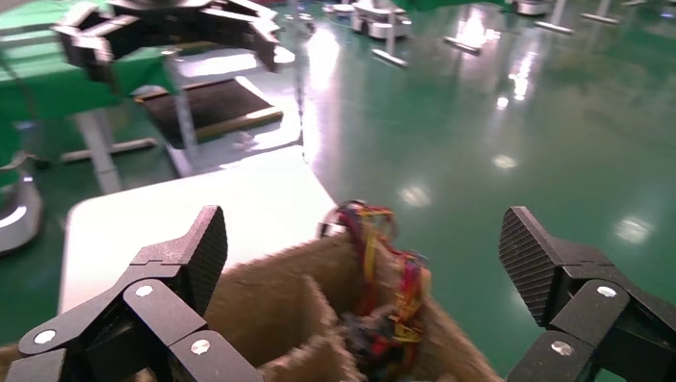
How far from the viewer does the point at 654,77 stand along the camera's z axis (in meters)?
3.558

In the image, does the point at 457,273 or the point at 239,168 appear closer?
the point at 239,168

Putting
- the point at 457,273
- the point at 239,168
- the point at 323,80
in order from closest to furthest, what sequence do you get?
the point at 239,168 → the point at 457,273 → the point at 323,80

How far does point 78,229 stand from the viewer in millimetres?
925

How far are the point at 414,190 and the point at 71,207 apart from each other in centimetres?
171.7

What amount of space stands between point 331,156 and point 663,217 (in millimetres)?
1694

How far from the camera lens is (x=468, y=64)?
149.51 inches

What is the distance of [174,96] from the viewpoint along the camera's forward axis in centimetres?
147.4

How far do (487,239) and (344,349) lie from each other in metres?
1.622

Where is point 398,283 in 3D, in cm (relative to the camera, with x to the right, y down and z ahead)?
(6.4, 9.8, 44.4)

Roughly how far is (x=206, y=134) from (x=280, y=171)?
0.801 metres

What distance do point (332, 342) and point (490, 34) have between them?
4910 millimetres

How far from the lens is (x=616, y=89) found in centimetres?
332.0

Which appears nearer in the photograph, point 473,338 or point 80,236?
point 80,236

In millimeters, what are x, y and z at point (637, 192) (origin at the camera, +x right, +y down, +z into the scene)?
(1557, 10, 2170)

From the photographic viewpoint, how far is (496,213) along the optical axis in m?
2.025

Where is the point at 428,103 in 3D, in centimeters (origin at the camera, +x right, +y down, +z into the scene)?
(66.3, -64.6, 309.9)

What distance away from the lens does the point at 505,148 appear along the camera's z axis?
254.4cm

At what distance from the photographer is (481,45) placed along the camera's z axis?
426.9 cm

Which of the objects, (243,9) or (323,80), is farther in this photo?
(323,80)

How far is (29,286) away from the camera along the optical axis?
163.4cm

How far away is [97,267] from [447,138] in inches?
87.24

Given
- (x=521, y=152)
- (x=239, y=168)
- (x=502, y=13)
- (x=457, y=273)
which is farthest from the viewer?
(x=502, y=13)
